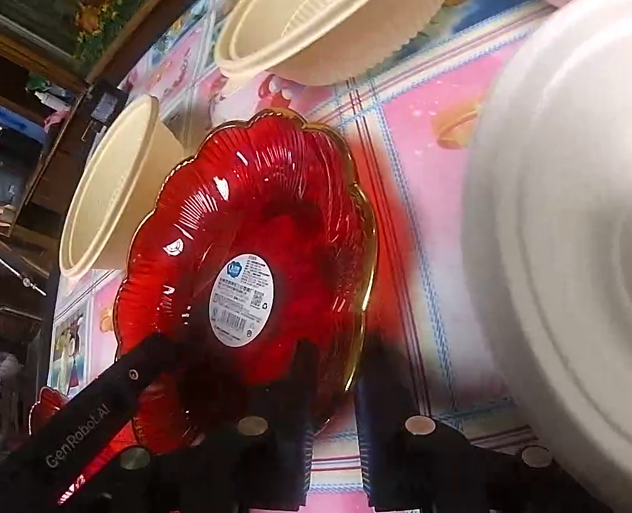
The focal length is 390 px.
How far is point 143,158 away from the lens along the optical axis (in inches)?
8.07

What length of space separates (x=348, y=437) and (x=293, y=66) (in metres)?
0.146

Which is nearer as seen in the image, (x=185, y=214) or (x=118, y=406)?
(x=118, y=406)

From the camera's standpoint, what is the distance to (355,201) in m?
0.115

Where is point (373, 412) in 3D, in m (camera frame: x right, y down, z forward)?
(0.013, 0.035, 0.082)

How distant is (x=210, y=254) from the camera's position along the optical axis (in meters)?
0.188

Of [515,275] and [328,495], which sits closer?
[515,275]

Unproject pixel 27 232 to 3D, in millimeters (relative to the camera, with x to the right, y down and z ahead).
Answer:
(-1637, -128, 1734)

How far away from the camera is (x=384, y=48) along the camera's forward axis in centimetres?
14.7

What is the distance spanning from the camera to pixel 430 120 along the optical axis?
0.470ft

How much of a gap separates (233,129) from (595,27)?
151 mm

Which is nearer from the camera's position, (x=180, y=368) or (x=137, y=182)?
(x=180, y=368)

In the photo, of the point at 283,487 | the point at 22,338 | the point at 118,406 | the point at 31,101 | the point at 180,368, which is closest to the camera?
the point at 283,487

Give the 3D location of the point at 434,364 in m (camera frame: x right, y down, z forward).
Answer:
(0.037, 0.034, 0.115)

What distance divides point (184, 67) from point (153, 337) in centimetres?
31.1

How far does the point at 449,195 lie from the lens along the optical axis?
5.09 inches

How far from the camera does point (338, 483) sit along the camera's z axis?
12.0 centimetres

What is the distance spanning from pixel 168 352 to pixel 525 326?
0.152 meters

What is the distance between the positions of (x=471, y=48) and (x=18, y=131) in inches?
71.99

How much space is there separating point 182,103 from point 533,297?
329 mm

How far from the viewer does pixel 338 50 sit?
13.9 cm

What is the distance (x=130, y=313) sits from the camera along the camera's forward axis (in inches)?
7.42

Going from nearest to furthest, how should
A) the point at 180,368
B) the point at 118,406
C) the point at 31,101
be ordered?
1. the point at 118,406
2. the point at 180,368
3. the point at 31,101
